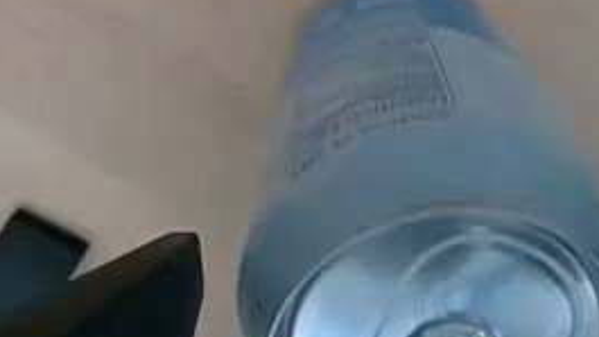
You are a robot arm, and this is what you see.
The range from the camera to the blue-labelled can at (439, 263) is 101 mm.
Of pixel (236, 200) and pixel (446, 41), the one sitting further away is pixel (236, 200).
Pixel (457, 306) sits 104 mm from the camera.
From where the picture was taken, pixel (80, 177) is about 236 mm away.
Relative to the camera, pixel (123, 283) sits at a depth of 89 mm.
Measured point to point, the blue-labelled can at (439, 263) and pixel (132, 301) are 41 mm apart.
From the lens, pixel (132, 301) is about 88 mm away.
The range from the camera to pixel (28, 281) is 247 mm.
